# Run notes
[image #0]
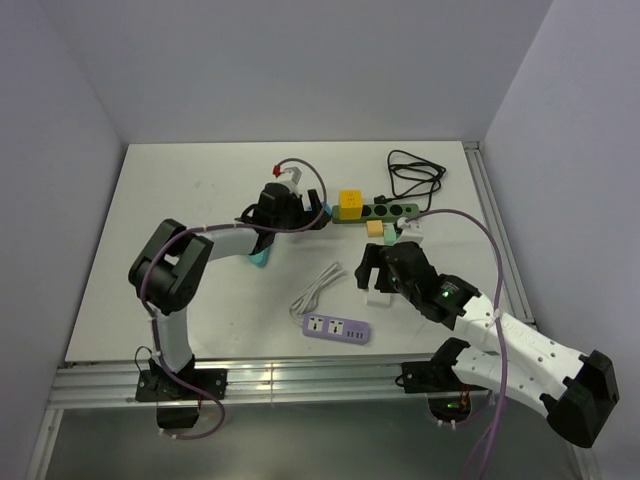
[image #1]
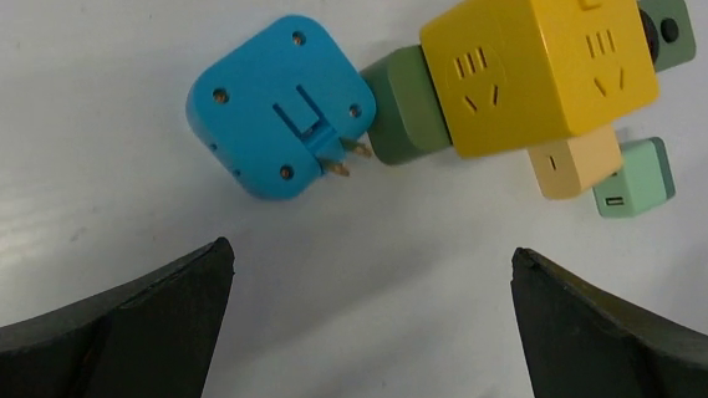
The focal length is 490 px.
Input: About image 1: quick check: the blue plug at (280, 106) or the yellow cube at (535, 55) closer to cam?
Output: The yellow cube
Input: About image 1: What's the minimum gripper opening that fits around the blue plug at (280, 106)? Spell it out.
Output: Six centimetres
